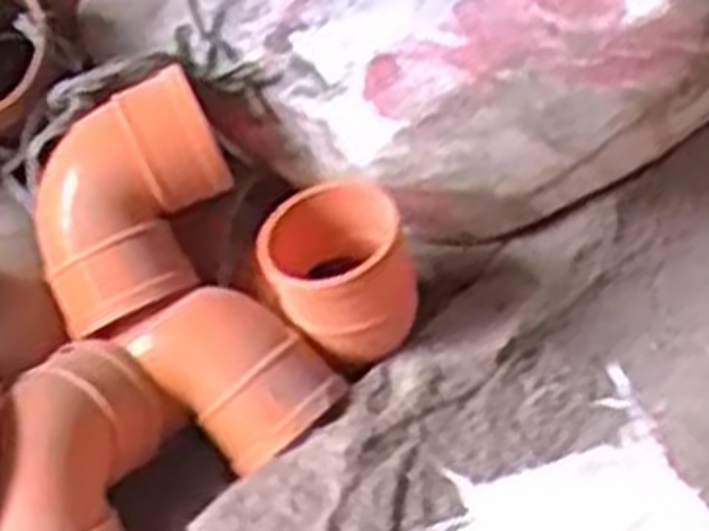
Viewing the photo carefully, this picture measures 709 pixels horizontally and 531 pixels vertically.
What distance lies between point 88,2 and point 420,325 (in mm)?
340

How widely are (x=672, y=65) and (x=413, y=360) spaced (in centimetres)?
27.1

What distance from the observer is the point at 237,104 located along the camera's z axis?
969 mm

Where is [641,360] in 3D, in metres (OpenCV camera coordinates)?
(0.188, 0.062, 0.958)

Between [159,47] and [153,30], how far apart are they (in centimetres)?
1.8

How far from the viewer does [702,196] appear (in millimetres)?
1067

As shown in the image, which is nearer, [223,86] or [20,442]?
[20,442]

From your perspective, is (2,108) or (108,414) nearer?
(108,414)

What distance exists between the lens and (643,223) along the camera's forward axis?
1.035 m

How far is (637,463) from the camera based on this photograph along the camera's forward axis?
1.845ft

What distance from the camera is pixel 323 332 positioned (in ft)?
2.938

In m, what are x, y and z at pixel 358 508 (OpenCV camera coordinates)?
(0.002, 0.143, 0.844)

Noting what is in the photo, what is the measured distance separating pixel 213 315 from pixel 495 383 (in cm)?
18.5

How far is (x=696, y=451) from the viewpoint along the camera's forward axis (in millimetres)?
893

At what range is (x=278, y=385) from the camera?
889 mm

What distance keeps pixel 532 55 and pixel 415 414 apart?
259 millimetres

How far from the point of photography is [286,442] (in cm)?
87.7

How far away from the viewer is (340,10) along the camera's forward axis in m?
0.995

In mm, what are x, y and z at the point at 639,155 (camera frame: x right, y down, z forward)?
(200, -78, 1019)

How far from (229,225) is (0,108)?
7.32 inches
